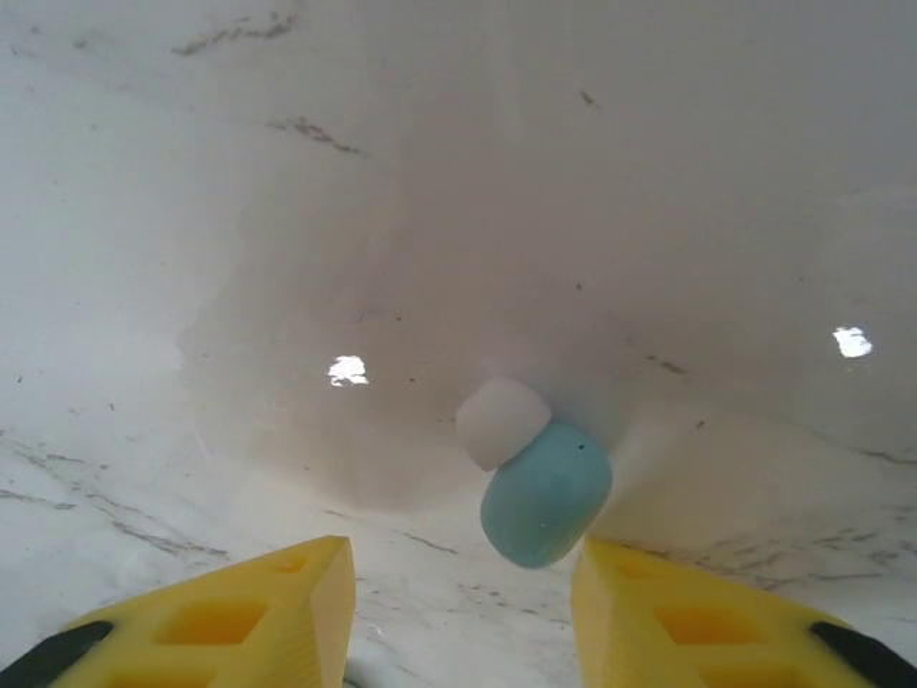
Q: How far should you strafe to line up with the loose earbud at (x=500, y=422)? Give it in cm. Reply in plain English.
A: The lateral move that lines the hand up with the loose earbud at (x=500, y=422) is 0.6 centimeters right.
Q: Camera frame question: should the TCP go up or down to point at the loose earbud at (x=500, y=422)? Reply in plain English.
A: Going by the hand-eye camera, the hand must shift toward the loose earbud at (x=500, y=422) up.
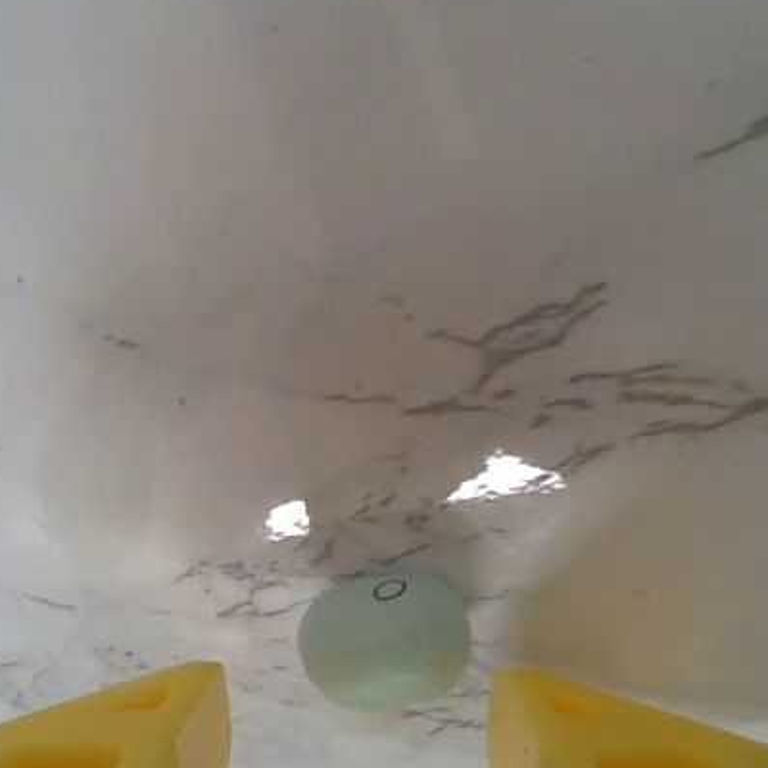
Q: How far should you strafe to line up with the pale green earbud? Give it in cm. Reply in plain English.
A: The lateral move that lines the hand up with the pale green earbud is 0.3 centimeters right.
